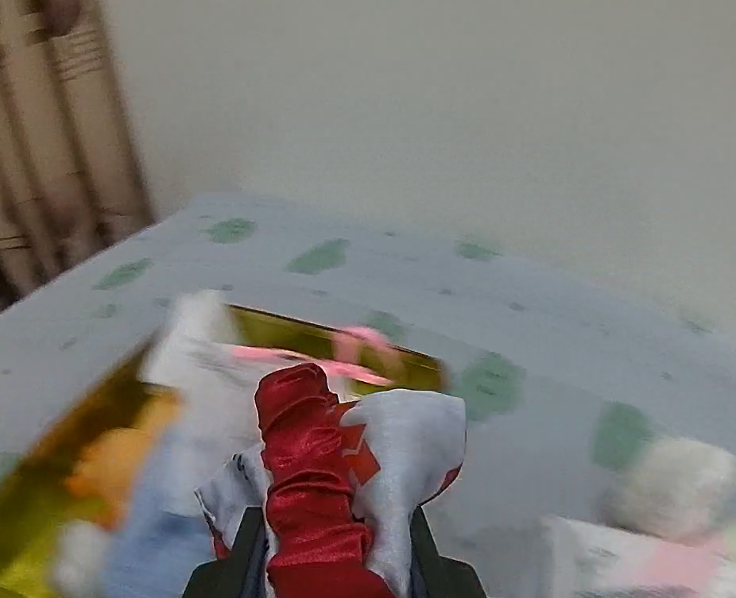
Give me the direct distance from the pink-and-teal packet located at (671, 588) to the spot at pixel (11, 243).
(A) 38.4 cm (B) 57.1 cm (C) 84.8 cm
(C)
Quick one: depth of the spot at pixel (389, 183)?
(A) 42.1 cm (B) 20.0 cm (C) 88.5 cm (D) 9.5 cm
(A)
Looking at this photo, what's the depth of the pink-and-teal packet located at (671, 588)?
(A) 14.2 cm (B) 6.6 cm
(A)
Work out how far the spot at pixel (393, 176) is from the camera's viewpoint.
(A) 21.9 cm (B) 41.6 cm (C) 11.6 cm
(B)
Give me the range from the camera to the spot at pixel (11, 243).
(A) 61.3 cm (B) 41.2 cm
(A)
